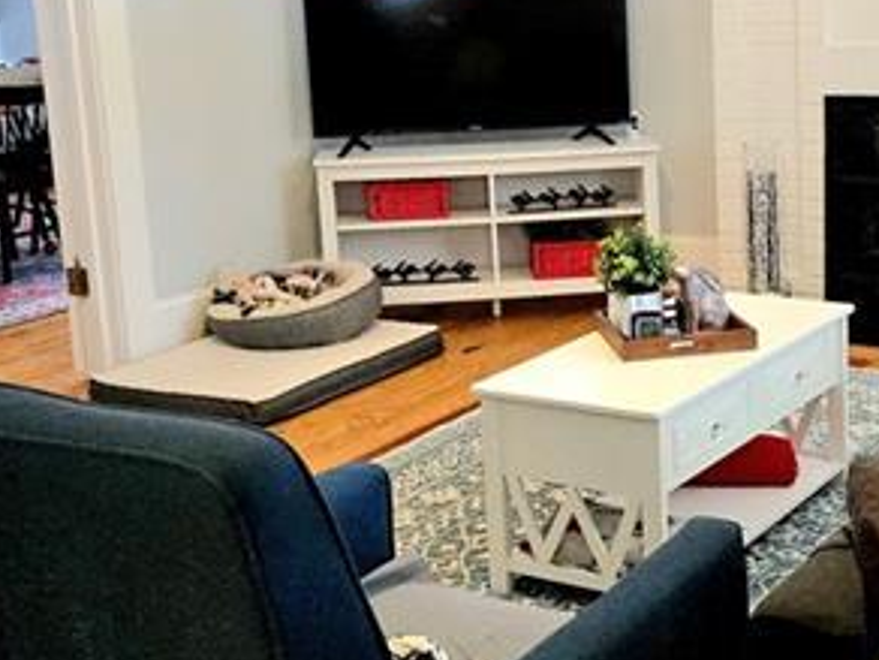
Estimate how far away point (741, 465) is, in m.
3.39
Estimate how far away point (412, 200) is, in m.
5.36
